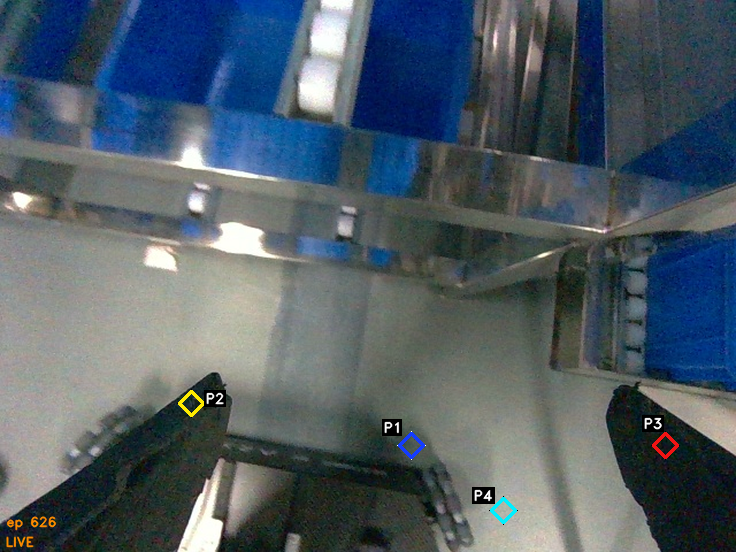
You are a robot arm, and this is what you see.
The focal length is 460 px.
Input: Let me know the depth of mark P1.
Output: about 818 mm
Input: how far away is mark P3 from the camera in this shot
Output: about 80 mm
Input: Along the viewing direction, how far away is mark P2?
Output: about 86 mm
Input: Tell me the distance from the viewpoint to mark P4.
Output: about 823 mm
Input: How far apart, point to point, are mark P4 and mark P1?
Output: about 202 mm
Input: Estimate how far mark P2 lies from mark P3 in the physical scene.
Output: about 85 mm
